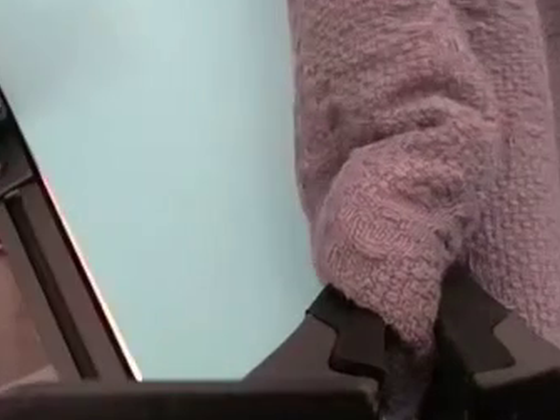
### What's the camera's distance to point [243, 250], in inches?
~7.0 inches

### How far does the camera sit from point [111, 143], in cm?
~19.5 centimetres

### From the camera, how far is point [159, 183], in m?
~0.189 metres

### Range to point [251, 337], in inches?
~6.8 inches

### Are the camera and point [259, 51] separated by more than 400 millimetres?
no

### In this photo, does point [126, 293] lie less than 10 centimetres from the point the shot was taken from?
no

